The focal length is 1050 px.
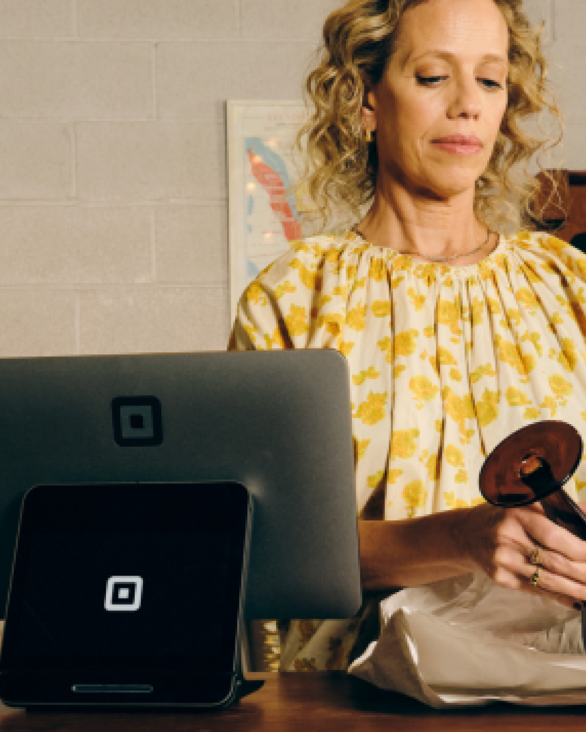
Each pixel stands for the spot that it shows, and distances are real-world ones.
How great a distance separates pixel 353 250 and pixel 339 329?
14 cm

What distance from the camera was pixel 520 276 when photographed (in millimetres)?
1404

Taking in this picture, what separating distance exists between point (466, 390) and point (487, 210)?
420 mm

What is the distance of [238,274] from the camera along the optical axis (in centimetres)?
268

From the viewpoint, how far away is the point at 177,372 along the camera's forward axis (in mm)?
847

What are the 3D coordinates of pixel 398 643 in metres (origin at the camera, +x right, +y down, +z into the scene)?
(0.08, 0.21, 0.80)

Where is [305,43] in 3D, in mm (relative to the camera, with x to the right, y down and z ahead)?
(34, -829, 2729)

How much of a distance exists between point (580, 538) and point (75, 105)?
7.38 ft

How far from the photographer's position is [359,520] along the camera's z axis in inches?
47.6

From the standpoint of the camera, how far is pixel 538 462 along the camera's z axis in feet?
2.42

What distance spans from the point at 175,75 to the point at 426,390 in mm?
1679

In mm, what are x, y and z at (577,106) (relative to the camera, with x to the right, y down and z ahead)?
(754, -686, 2769)

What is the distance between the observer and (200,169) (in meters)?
2.70

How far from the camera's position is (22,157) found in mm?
2704

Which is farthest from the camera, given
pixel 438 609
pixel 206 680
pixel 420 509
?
pixel 420 509

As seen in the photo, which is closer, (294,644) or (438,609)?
(438,609)

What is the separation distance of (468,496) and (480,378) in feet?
0.51

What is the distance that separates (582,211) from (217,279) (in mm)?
966

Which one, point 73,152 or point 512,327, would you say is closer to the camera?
point 512,327

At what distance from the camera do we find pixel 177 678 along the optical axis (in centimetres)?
80

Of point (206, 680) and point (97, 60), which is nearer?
point (206, 680)

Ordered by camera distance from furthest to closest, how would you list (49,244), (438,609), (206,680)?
(49,244) > (438,609) > (206,680)

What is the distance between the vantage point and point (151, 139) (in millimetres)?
2705
